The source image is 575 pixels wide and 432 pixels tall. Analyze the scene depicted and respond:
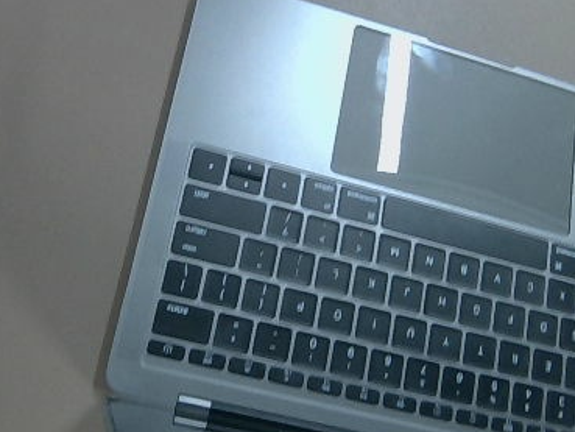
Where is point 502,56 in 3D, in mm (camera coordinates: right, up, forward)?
(122, 91, 420)

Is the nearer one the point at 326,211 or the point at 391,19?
the point at 326,211

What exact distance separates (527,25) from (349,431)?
254 millimetres

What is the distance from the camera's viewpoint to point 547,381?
375 millimetres

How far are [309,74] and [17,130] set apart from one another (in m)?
0.149

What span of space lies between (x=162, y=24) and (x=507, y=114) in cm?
19.3

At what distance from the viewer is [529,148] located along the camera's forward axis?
0.404 m

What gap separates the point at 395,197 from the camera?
0.374 m

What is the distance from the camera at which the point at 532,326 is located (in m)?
0.379

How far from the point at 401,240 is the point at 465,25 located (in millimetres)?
138

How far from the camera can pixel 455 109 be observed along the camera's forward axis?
1.301ft

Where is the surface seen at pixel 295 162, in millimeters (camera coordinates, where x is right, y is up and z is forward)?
(4, 27, 363)

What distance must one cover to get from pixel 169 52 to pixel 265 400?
7.01 inches

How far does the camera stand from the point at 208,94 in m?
0.358

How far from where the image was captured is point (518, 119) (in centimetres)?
40.7

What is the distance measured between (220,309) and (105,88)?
0.403ft

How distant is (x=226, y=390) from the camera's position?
1.080 feet

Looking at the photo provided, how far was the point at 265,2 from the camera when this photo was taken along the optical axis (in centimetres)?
38.0

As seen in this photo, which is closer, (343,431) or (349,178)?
(343,431)

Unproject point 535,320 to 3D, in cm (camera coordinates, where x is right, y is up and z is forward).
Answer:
(12.6, -5.3, 38.1)

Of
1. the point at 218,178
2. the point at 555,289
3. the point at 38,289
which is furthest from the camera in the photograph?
the point at 555,289

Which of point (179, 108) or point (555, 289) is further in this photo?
point (555, 289)

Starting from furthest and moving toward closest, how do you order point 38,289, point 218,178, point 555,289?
point 555,289
point 218,178
point 38,289
